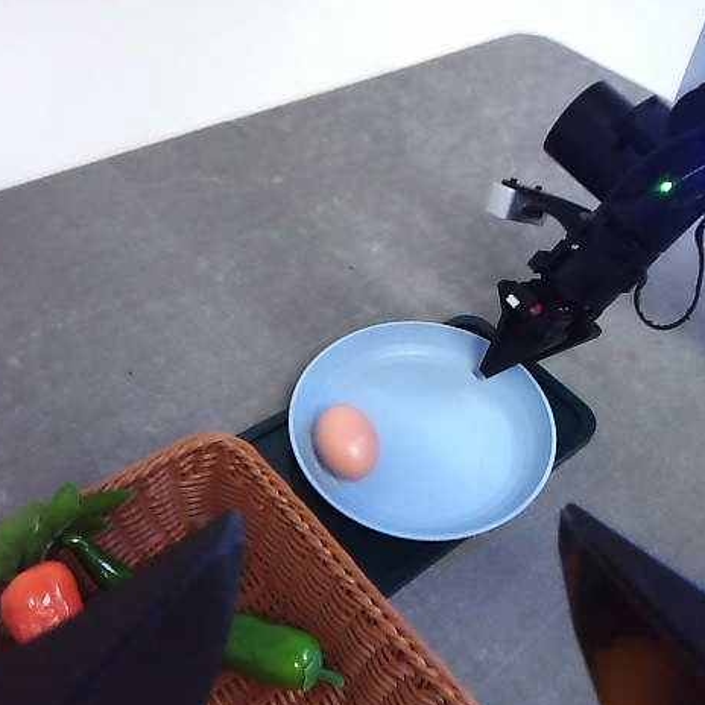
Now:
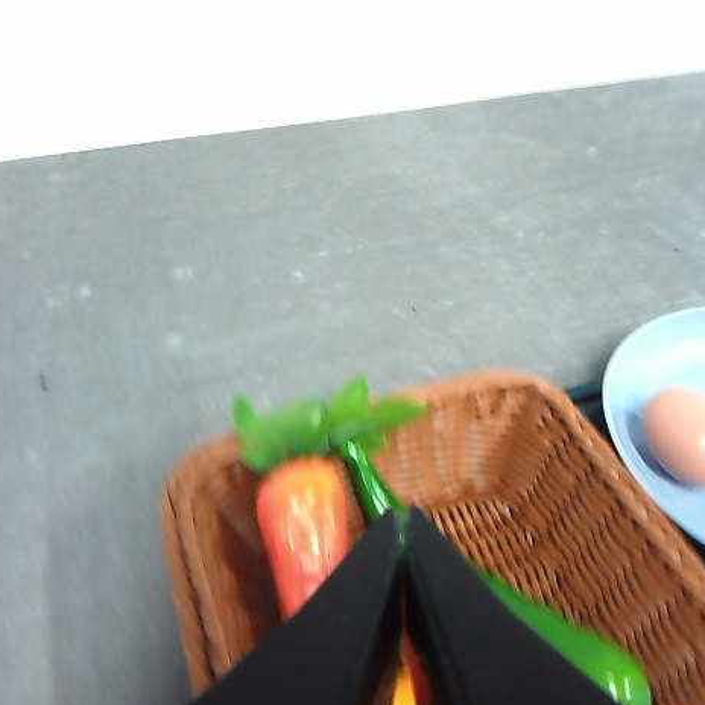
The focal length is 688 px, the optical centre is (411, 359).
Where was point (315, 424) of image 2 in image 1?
[36, 529]
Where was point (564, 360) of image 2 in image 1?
[266, 392]
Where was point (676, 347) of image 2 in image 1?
[349, 363]
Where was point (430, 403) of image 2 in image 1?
[138, 477]
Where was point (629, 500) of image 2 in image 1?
[297, 519]
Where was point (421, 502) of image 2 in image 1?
[152, 550]
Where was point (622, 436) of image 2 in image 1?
[301, 451]
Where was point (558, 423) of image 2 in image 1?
[244, 467]
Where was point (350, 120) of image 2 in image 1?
[41, 181]
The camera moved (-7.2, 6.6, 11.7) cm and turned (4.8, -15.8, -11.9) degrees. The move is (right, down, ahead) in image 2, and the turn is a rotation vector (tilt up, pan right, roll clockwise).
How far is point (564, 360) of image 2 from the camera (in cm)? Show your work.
Match in image 1: (266, 392)
Lens distortion: small
Without the rotation = (266, 392) rotated by (-4.8, 15.8, 11.9) degrees = (447, 438)
Parallax in x = 447 - 564 = -117 px
Pixels from centre = 447 - 411 = 36 px
Depth = (focal length * move right - pixels from centre * move ahead) / parallax = (688 * (-7.2) - 36 * 11.7) / (-117) = (-4953.6 - 421.2) / (-117) = -5374.8 / (-117) = 45.9 cm
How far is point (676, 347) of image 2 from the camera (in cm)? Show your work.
Match in image 1: (349, 363)
Lens distortion: small
Without the rotation = (349, 363) rotated by (-4.8, 15.8, 11.9) degrees = (534, 428)
Parallax in x = 534 - 676 = -142 px
Pixels from centre = 534 - 411 = 123 px
Depth = (focal length * move right - pixels from centre * move ahead) / parallax = (688 * (-7.2) - 123 * 11.7) / (-142) = (-4953.6 - 1439.1) / (-142) = -6392.7 / (-142) = 45.0 cm
